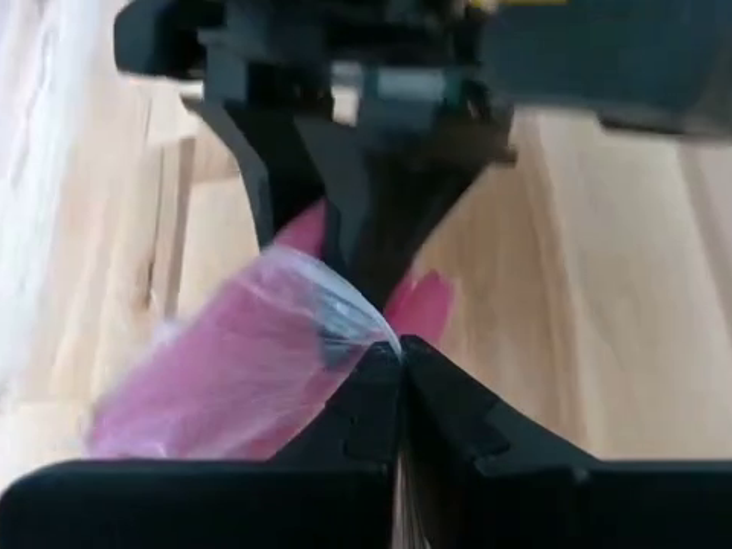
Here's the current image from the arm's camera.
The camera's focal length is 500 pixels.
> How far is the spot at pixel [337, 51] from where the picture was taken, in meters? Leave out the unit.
0.125
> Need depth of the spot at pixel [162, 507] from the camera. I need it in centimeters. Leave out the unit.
3.4
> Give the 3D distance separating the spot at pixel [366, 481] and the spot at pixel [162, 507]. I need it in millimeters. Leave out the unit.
14
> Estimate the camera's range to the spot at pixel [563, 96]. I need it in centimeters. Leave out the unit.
7.7
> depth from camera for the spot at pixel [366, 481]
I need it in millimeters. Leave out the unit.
34
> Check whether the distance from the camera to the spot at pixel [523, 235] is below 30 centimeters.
Yes.
